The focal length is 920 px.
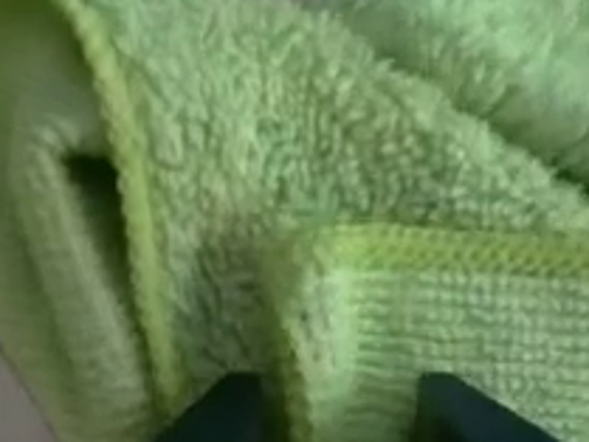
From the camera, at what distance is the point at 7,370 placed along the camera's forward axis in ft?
0.364

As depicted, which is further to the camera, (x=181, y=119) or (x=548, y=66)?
(x=548, y=66)

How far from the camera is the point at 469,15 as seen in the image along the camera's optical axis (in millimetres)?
121

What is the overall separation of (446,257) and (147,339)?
0.111 feet

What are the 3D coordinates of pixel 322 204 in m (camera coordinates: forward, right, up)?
(0.105, 0.003, 0.002)

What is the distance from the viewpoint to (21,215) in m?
0.102

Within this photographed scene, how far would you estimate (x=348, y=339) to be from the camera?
0.096 metres

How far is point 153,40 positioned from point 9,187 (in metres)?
0.023

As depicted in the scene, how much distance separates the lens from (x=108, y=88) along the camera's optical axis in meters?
0.096

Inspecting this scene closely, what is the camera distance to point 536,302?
10.4 cm

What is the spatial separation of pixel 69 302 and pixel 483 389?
0.047 m

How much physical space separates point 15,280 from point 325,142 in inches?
1.54

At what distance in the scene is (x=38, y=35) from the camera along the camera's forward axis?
10.2 cm

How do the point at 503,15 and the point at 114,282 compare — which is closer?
the point at 114,282

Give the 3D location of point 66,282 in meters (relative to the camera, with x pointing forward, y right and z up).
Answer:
(0.098, -0.025, -0.007)

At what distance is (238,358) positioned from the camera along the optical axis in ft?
0.326

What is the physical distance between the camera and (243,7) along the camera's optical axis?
0.109 metres

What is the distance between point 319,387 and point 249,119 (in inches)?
1.22

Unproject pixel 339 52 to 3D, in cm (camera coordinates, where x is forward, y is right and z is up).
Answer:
(11.0, 0.5, 2.0)

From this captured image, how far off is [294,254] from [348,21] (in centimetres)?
3.8
